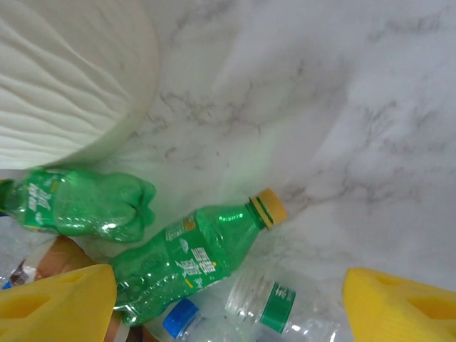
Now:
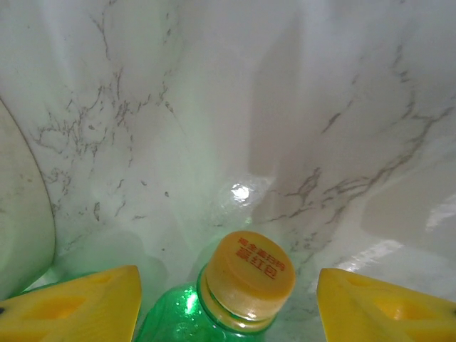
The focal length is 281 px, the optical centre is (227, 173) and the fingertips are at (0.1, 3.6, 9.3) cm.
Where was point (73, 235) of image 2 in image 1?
[132, 156]
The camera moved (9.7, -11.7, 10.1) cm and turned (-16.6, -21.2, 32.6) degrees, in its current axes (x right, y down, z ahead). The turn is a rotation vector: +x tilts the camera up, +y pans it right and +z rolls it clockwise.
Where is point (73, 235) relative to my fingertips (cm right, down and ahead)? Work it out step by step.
Match in image 1: (132, 156)
Lens distortion: small
Without the rotation = (132, 156) rotated by (16.6, 21.2, -32.6) degrees = (216, 103)
Shift in x = 216 - 73 = 143 px
Pixels from centre = 216 - 227 = -11 px
Depth = (focal length * move right - pixels from centre * move ahead) / shift = (281 * 9.7 - (-11) * 10.1) / 143 = (2725.7 - (-111.1)) / 143 = 2836.8 / 143 = 19.8 cm
Right of the camera = (x - centre x) * depth / focal length = (73 - 227) * 19.8 / 281 = -10.9 cm
Down from the camera = (y - centre y) * depth / focal length = (235 - 173) * 19.8 / 281 = 4.4 cm
Offset = (right, down, depth) - fingertips = (-10.9, 4.4, 19.8) - (0.1, 3.6, 9.3) = (-11.0, 0.8, 10.5) cm
Is that point where the fingertips would close? no
